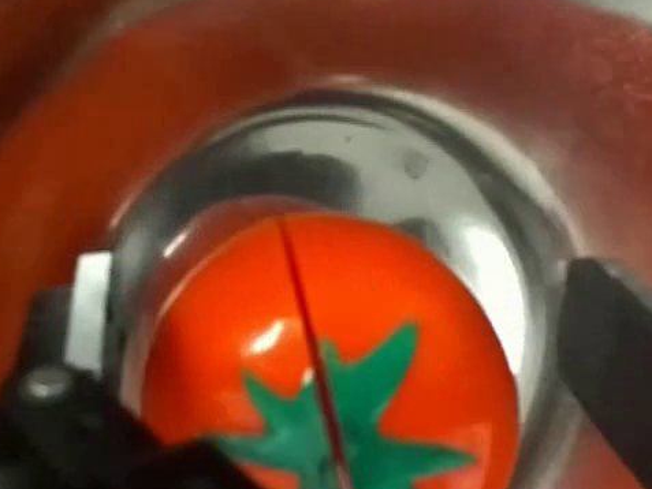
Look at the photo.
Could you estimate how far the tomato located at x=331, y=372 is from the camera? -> ~16.2 centimeters
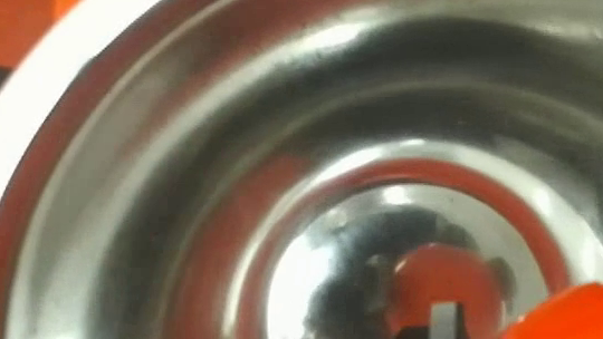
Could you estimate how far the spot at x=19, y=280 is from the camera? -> ~17.2 centimeters
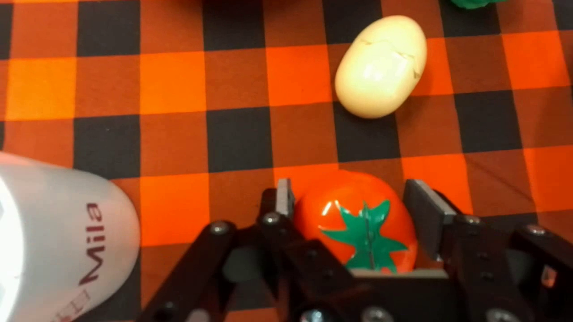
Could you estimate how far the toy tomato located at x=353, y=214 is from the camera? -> ~14.5 centimeters
